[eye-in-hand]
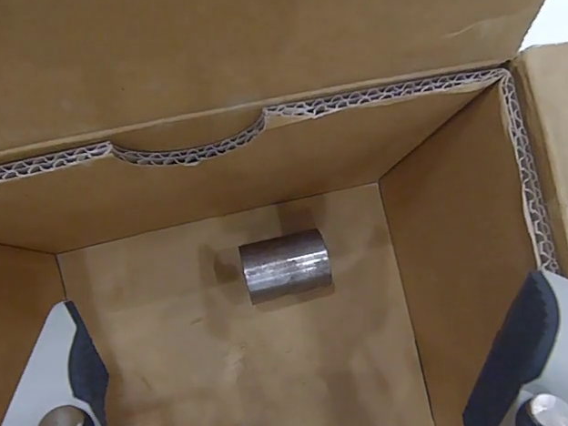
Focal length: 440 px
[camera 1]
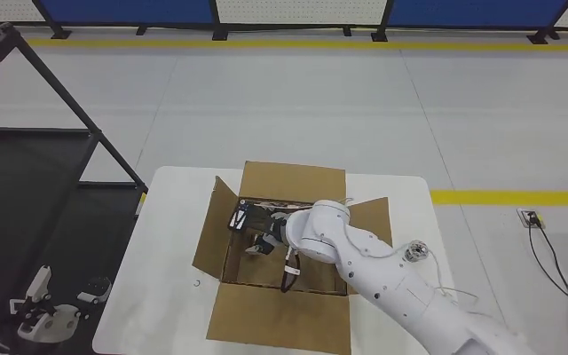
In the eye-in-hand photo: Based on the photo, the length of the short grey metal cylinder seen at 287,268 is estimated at 2.0 inches.
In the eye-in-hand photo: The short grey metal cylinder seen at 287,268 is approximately 1.5 inches in width.
